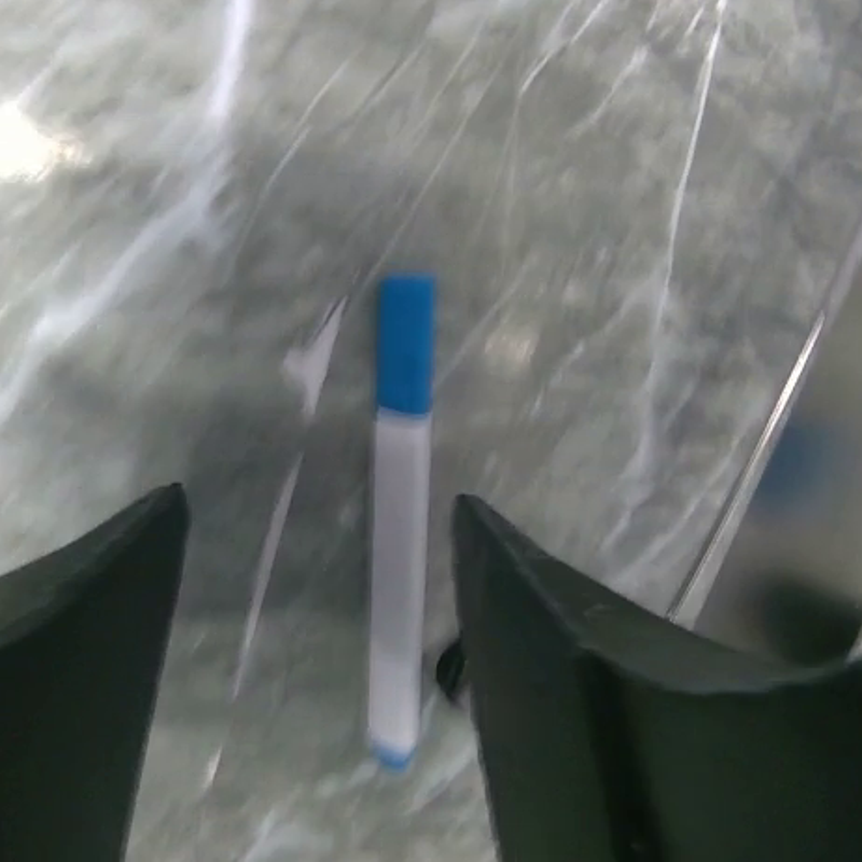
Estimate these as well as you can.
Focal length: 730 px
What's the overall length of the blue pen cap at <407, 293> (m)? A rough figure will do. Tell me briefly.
I'd put the blue pen cap at <407, 293> at 0.03 meters.
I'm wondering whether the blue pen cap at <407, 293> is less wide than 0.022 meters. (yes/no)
yes
